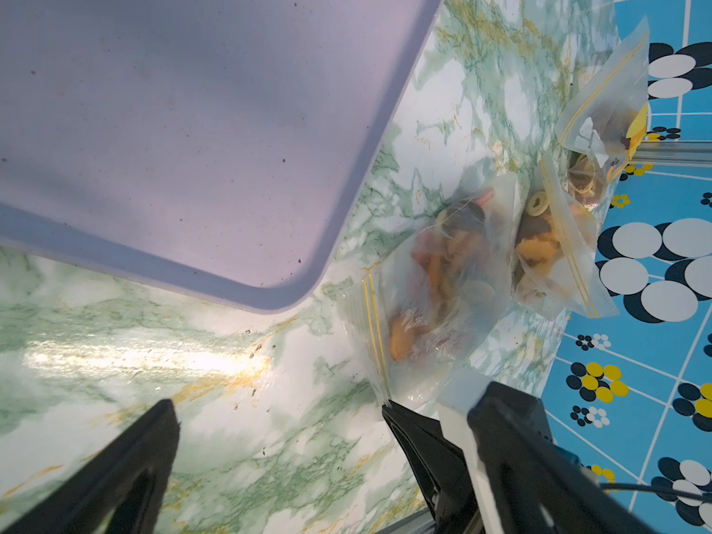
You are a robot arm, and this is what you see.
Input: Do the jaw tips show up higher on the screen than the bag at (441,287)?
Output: no
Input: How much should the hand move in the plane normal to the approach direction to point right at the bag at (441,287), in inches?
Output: right 4.4 inches; down 3.2 inches
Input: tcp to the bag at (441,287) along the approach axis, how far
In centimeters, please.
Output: approximately 18.0 centimeters
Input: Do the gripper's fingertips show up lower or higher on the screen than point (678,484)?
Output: higher
